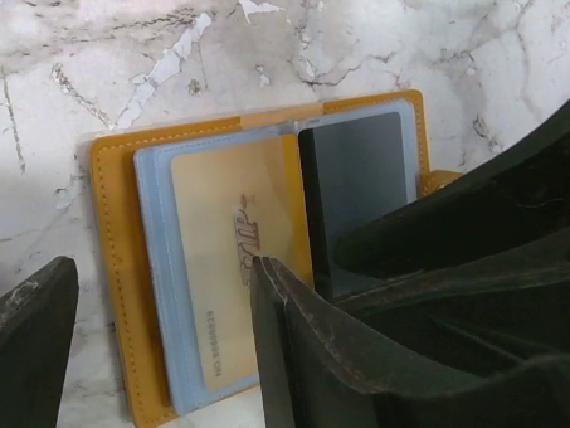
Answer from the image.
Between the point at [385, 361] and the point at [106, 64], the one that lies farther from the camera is the point at [106, 64].
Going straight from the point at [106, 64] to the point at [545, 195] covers 14.9 cm.
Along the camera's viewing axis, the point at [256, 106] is 20.8 cm out.
